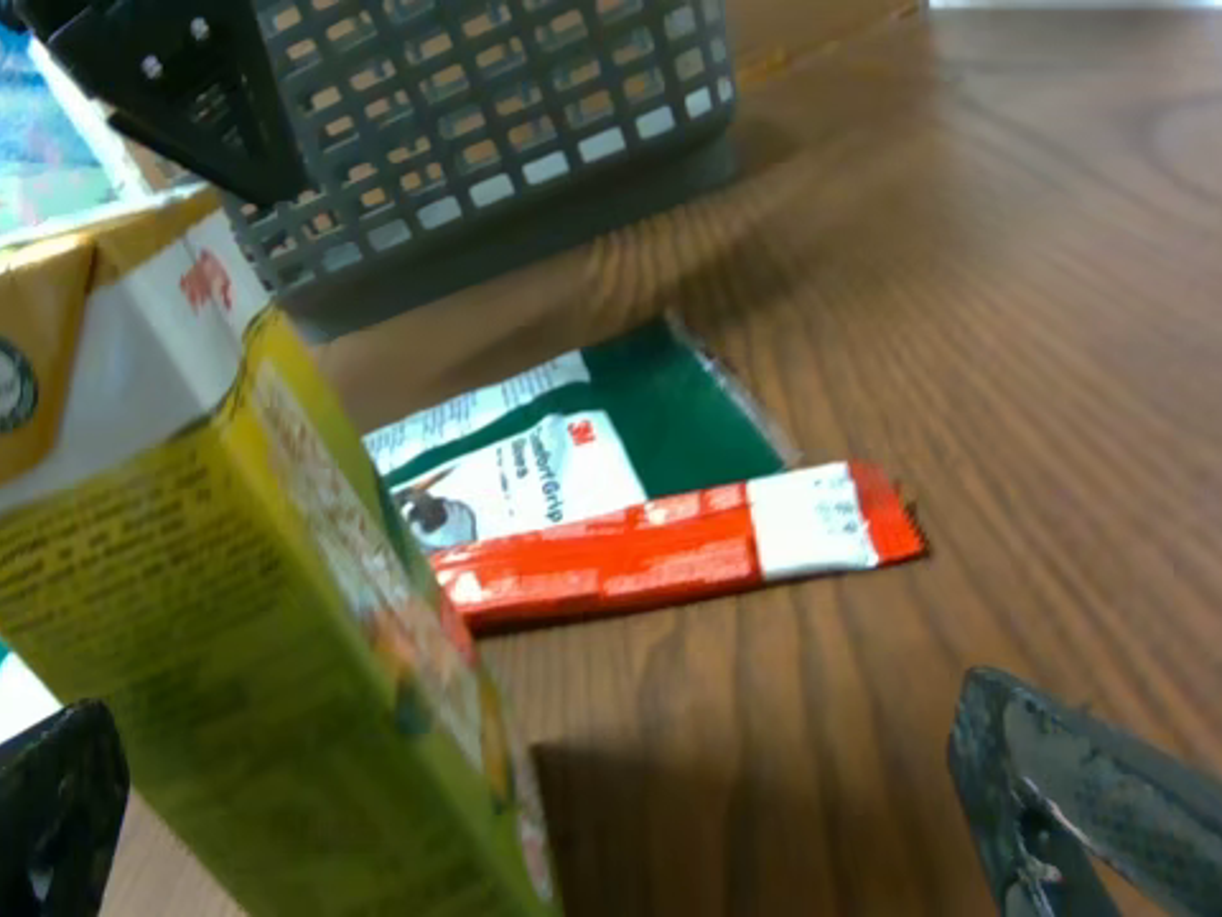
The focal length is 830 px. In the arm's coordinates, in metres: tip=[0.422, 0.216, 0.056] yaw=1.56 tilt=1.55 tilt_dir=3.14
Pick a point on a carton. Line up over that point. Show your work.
Carton: pixel (77, 408)
Spot straight below the gripper: below the picture
Gap right in the picture ≈ -0.027 m
Gap up in the picture ≈ 0.008 m
Picture right, in the arm's axes = (cos(yaw), sin(yaw)) = (cos(1.56), sin(1.56)) = (0.011, 1.000)
Picture up, in the arm's axes = (-sin(yaw), cos(yaw)) = (-1.000, 0.011)
Move = gap right · picture right + gap up · picture up = -0.027 · (0.011, 1.000) + 0.008 · (-1.000, 0.011) = (-0.008, -0.027) m
New position = tip + move = (0.422, 0.216) + (-0.008, -0.027) = (0.414, 0.189) m
Distance to move = √((-0.008)² + (-0.027)²) = 0.028 m
Lined up before the move (within 0.02 m)? 0.028 ≥ 0.02, so no
